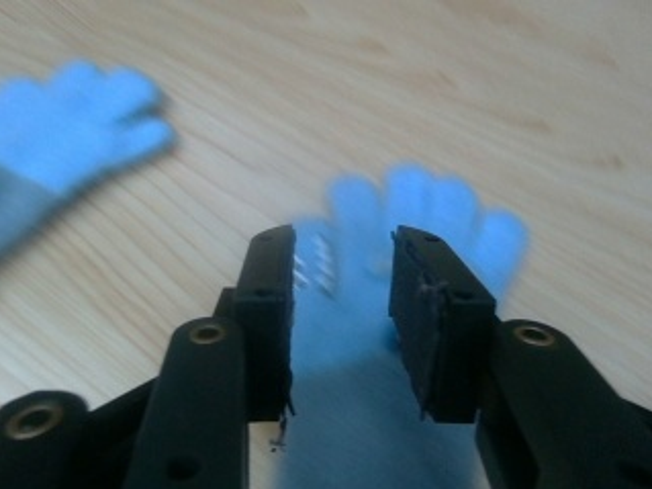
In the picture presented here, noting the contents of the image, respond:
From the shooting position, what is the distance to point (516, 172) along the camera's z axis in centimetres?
19.1

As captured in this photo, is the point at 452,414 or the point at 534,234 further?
the point at 534,234

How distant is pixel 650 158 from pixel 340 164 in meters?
0.133

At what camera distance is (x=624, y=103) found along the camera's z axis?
0.698 feet

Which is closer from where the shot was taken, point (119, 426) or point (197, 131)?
point (119, 426)

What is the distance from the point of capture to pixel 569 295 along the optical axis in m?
0.167

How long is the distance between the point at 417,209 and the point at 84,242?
13.0cm

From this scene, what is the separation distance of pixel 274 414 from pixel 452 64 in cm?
19.8

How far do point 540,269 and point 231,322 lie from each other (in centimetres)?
13.6

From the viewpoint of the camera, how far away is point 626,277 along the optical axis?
0.171 m

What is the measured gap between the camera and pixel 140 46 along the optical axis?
0.721 ft

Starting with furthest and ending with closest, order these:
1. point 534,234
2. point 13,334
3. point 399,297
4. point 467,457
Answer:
point 534,234, point 13,334, point 467,457, point 399,297

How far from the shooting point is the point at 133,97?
0.633 feet

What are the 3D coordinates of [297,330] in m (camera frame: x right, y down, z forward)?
(-0.010, 0.028, 0.147)

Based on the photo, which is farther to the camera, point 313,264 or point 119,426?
point 313,264

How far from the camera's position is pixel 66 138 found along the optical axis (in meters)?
0.177

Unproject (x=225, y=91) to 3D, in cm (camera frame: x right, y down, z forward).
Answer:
(-4.8, -7.3, 20.7)

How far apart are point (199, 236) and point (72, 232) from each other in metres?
0.051

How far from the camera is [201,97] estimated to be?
20.5cm

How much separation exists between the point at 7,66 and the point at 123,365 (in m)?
0.169

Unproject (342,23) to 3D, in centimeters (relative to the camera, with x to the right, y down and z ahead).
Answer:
(0.8, -11.5, 23.2)

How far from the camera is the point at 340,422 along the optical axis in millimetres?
130

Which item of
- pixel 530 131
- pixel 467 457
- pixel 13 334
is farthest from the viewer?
pixel 530 131
